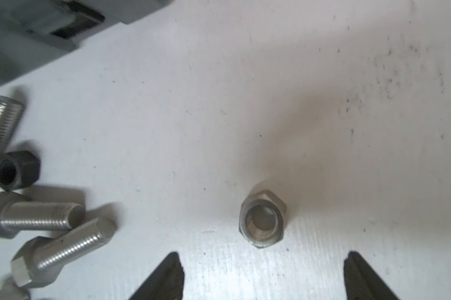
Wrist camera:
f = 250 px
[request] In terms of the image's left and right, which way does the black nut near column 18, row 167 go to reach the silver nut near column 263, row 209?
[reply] Right.
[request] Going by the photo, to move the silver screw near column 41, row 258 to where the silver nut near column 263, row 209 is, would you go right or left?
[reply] Right.
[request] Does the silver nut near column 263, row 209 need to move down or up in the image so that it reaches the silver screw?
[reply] Down.
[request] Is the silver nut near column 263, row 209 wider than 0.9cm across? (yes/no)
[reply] Yes.
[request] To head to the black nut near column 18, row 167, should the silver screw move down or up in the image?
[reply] Up.
